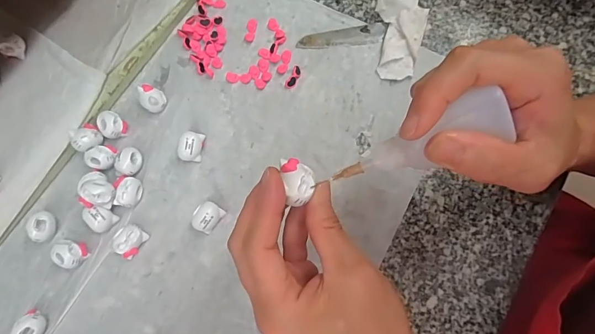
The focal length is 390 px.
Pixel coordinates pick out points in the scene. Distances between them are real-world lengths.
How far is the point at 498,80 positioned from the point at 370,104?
195 millimetres

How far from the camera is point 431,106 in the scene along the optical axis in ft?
0.57

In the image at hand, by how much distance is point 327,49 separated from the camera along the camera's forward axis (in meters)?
0.38

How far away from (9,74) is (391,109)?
14.03 inches

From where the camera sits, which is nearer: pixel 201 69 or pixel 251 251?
pixel 251 251

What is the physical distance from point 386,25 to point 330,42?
0.06m

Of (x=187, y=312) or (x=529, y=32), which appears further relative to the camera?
(x=529, y=32)

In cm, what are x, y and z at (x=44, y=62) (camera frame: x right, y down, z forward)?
(-23.3, -9.7, 35.6)

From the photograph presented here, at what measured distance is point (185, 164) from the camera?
35.2 cm

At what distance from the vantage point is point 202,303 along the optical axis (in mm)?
321

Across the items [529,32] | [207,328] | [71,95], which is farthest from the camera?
[529,32]

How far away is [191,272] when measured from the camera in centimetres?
32.7

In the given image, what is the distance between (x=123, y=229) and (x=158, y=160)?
6.9cm

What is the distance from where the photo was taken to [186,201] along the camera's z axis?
0.34 meters

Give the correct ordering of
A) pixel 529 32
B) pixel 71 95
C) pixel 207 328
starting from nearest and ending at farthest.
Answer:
pixel 207 328 < pixel 71 95 < pixel 529 32

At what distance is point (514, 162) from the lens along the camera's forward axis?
6.82 inches

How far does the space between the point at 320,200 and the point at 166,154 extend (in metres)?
0.19

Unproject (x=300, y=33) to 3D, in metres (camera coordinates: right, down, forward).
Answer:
(0.003, -0.133, 0.386)

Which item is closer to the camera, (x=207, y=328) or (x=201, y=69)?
(x=207, y=328)

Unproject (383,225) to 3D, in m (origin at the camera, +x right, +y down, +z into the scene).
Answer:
(0.075, 0.051, 0.337)

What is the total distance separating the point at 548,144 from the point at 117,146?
334 millimetres

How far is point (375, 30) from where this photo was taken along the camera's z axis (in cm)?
38.6

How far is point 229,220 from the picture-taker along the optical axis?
1.110ft
